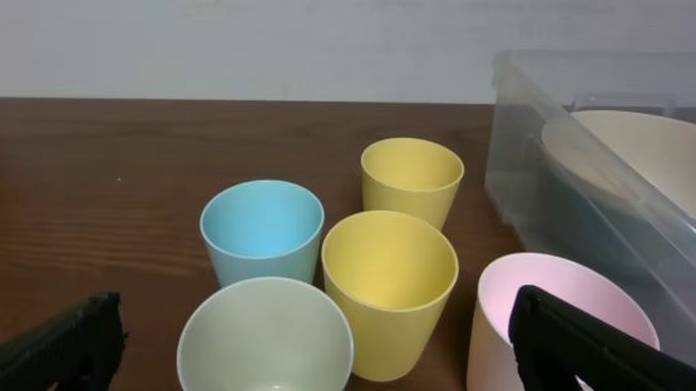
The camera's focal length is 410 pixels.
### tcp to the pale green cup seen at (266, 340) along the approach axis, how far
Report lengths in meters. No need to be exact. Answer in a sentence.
The pale green cup seen at (266, 340) lies ahead of the gripper tips, along the gripper axis, by 0.08 m.

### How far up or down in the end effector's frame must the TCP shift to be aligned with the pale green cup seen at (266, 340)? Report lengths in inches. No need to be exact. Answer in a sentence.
The TCP, moving up or down in the gripper's frame to center on the pale green cup seen at (266, 340), needs to go 4 in down.

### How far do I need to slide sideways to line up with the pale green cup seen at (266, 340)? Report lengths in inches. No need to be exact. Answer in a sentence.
The lateral shift required before the jaws line up with the pale green cup seen at (266, 340) is 1 in to the left.

